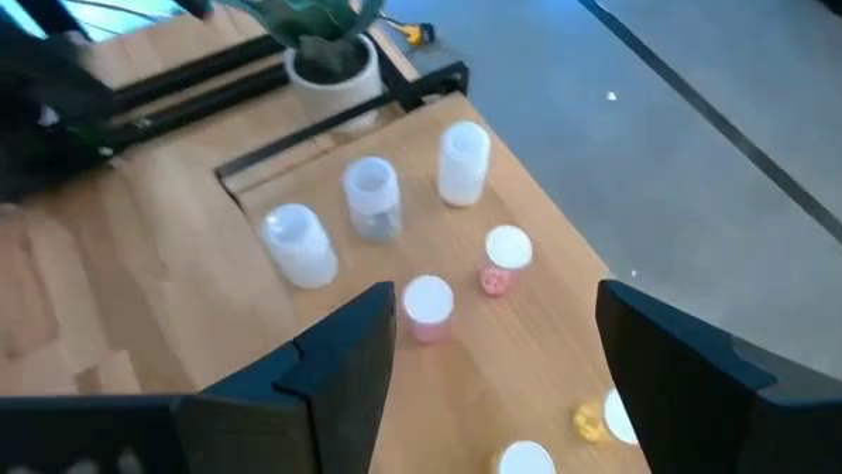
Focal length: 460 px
How far is the fingertip position from the pink bottles at pixel column 428, row 305? Roughly is fine. Tell me briefly.
139 mm, roughly.
